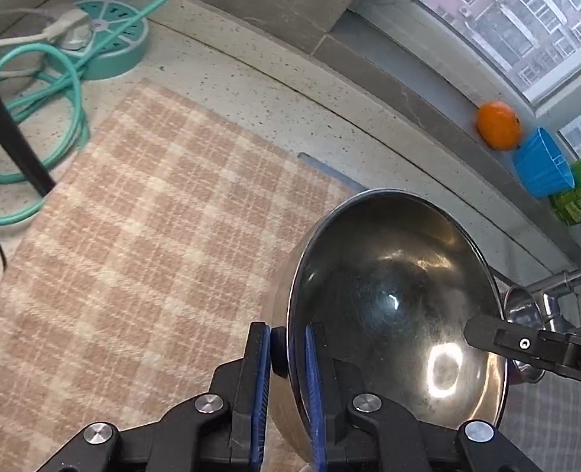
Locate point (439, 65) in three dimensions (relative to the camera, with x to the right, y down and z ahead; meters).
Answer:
(0.225, -0.258, 0.473)

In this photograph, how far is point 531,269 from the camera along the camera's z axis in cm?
56.2

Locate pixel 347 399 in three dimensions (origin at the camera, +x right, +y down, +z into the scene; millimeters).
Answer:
(14, 39, 81)

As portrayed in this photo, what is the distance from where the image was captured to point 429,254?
0.192 metres

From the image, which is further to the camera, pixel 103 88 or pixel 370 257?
pixel 103 88

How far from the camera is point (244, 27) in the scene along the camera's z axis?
1.216 ft

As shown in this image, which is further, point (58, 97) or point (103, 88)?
point (103, 88)

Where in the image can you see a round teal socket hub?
[118,36]

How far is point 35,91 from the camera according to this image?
0.262 meters

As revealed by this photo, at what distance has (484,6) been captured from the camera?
40.1 centimetres

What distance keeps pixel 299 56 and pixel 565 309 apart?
69.7cm

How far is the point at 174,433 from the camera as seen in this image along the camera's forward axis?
0.065m

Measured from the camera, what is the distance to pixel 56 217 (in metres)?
0.204

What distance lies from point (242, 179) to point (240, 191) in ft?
0.043

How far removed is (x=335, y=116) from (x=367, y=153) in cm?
6.3

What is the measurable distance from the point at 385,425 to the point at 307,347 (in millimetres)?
41

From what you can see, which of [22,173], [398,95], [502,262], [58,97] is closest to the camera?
[22,173]

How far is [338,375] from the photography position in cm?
9.2
